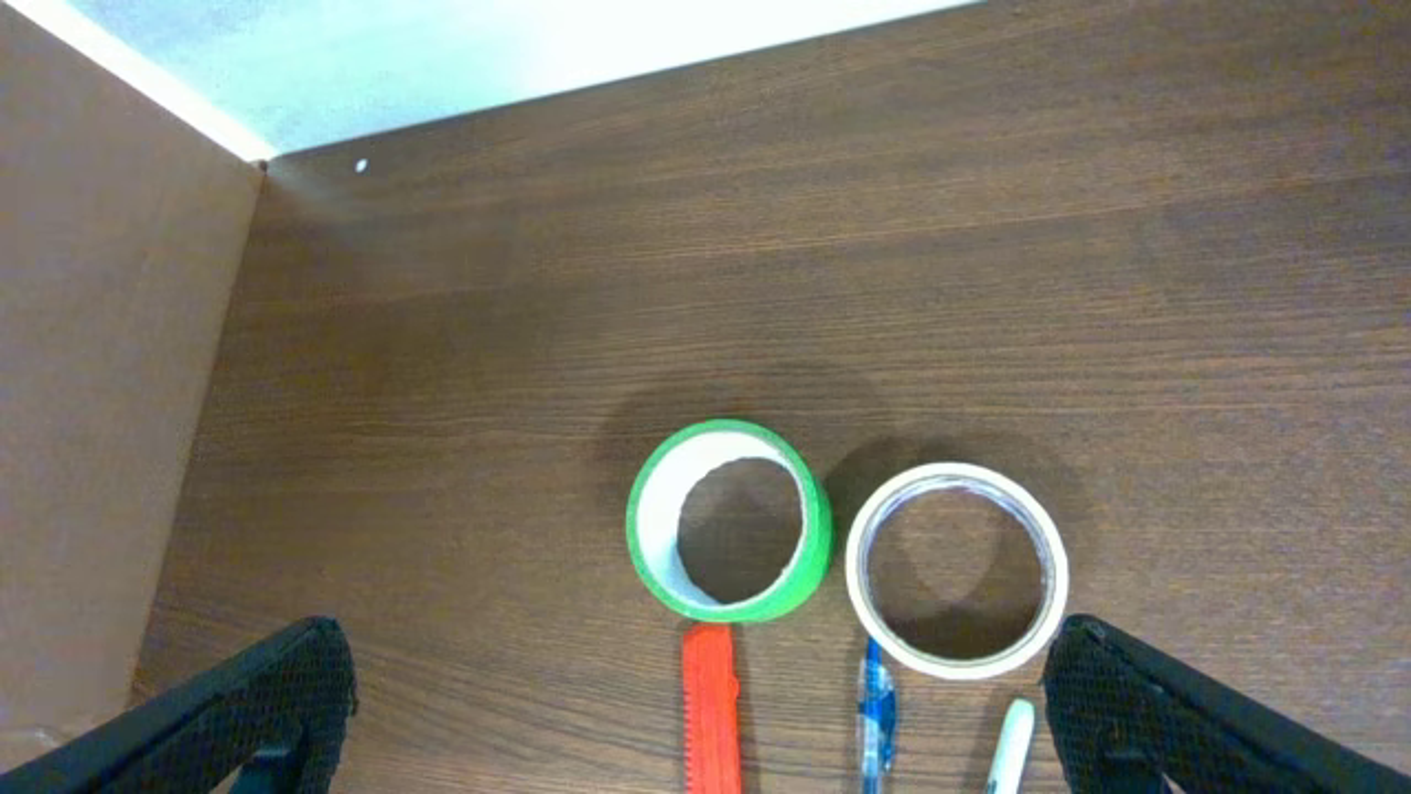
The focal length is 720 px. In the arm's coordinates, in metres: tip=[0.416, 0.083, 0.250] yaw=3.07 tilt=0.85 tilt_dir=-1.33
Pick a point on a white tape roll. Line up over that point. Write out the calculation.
White tape roll: pixel (929, 477)
Where the gripper would land: (884, 654)
Offset right in the image ≈ 0.025 m
Offset up in the image ≈ 0.076 m
Image right, in the arm's axes = (cos(yaw), sin(yaw)) = (cos(3.07), sin(3.07)) = (-0.997, 0.072)
Image up, in the arm's axes = (-sin(yaw), cos(yaw)) = (-0.072, -0.997)
Move = offset right · image right + offset up · image up = 0.025 · (-0.997, 0.072) + 0.076 · (-0.072, -0.997) = (-0.030, -0.074) m
Target = tip + move = (0.416, 0.083) + (-0.030, -0.074) = (0.386, 0.009) m
Distance to move = √((-0.030)² + (-0.074)²) = 0.080 m
Lined up already (within 0.02 m)? 0.080 ≥ 0.02, so no
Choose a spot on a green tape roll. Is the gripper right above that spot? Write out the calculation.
Green tape roll: pixel (717, 442)
Where the gripper would land: (884, 654)
Offset right in the image ≈ -0.071 m
Offset up in the image ≈ 0.096 m
Image right, in the arm's axes = (cos(yaw), sin(yaw)) = (cos(3.07), sin(3.07)) = (-0.997, 0.072)
Image up, in the arm's axes = (-sin(yaw), cos(yaw)) = (-0.072, -0.997)
Move = offset right · image right + offset up · image up = -0.071 · (-0.997, 0.072) + 0.096 · (-0.072, -0.997) = (0.064, -0.101) m
Target = tip + move = (0.416, 0.083) + (0.064, -0.101) = (0.480, -0.018) m
Distance to move = √(0.064² + (-0.101)²) = 0.120 m
Lined up (within 0.02 m)? 0.120 ≥ 0.02, so no
